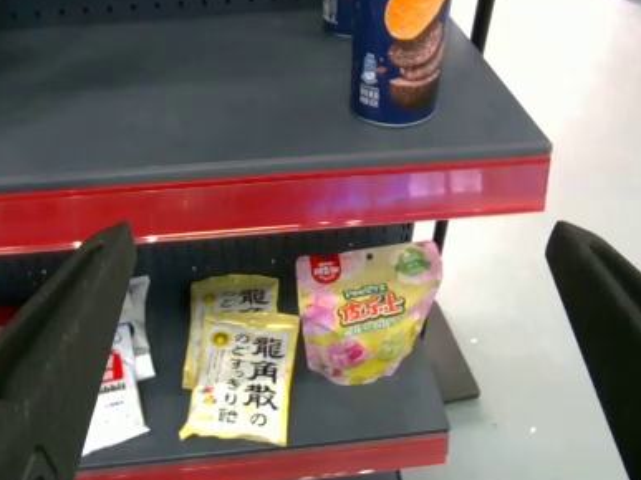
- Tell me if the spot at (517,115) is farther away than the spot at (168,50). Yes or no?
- No.
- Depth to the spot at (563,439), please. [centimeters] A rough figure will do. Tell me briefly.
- Roughly 126 cm from the viewpoint.
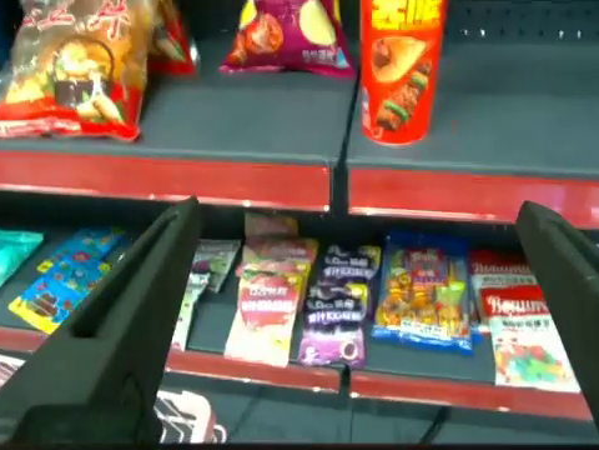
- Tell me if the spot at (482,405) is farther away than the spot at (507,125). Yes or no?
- Yes.
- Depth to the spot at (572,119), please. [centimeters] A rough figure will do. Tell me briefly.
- Roughly 38 cm from the viewpoint.
